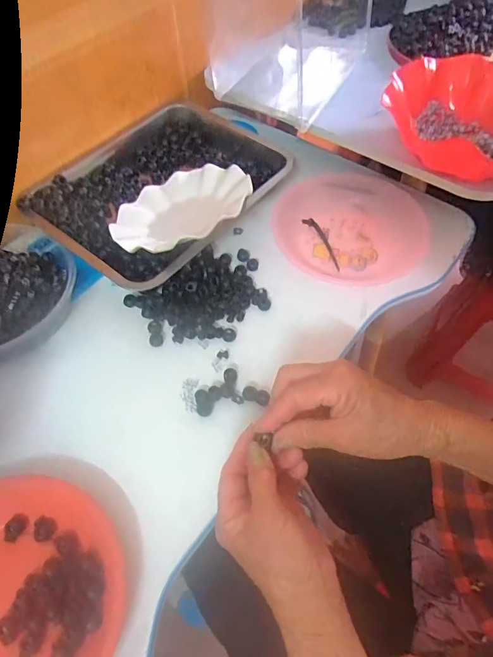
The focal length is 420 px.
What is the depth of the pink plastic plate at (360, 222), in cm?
56.2
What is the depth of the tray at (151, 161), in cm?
57.2
